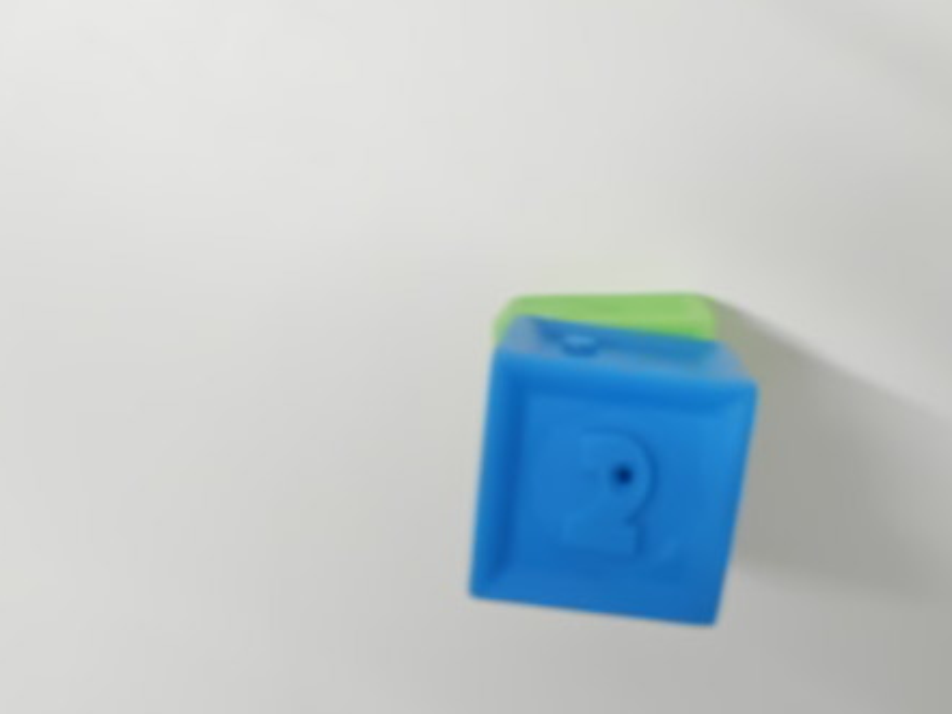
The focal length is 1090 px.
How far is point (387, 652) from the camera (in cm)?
33.6
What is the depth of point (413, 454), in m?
0.32
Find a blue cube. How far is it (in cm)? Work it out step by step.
Location: (618, 428)
Endpoints: (484, 453), (741, 488)
Apparent size = sqrt((741 - 484)^2 + (488 - 453)^2) = 259 px
Actual size: about 5.2 cm
Depth = focal length * actual size / apparent size = 1090 * 5.2 / 259 = 21.9 cm
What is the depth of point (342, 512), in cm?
32.4
